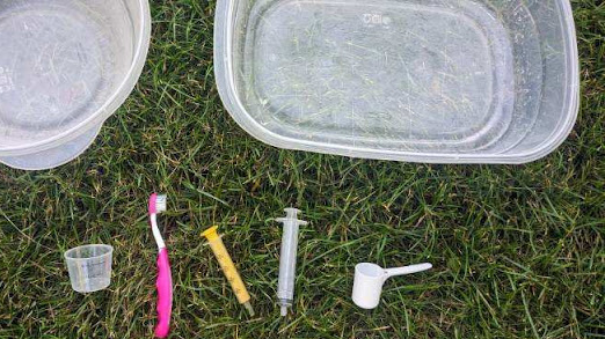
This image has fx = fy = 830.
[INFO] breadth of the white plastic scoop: 3.9 centimetres
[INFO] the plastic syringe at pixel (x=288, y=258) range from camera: 89.9 centimetres
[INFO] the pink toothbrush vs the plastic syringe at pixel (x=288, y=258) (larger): The pink toothbrush
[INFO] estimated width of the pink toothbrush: 1.4 centimetres
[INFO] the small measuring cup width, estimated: 5.2 centimetres
